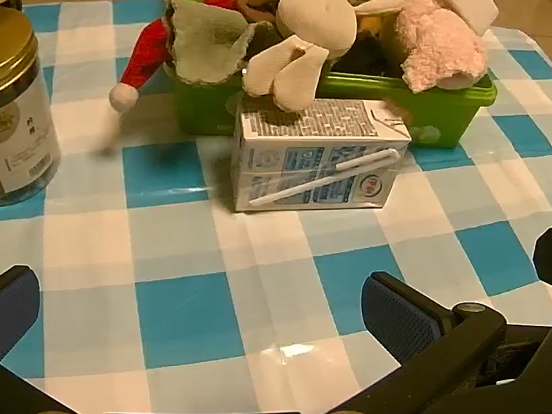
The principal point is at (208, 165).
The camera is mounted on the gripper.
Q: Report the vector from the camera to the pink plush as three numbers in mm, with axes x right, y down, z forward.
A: (147, -76, 287)
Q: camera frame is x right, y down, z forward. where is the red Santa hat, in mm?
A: (-39, -61, 312)
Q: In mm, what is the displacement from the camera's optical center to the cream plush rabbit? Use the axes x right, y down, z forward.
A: (64, -72, 281)
